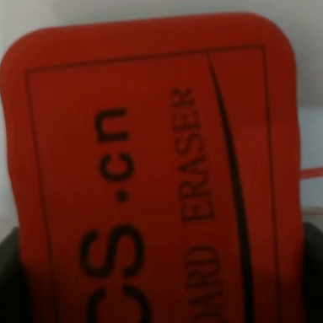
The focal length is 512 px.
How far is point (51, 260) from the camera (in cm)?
9.6
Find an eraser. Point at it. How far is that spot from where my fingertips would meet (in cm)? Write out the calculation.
Where the fingertips would meet: pixel (160, 249), depth ≈ 12.0 cm
Eraser: pixel (148, 172), depth ≈ 9.5 cm
Forward = object depth − fingertip depth = 9.5 − 12.0 = -2.5 cm
Right of the fingertips ≈ -0.3 cm
Down from the fingertips ≈ -2.0 cm
Distance = √(forward² + right² + down²) = √((-2.5)² + (-0.3)² + (-2.0)²) = 3.2 cm
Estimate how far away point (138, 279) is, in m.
0.097
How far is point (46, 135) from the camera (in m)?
0.093
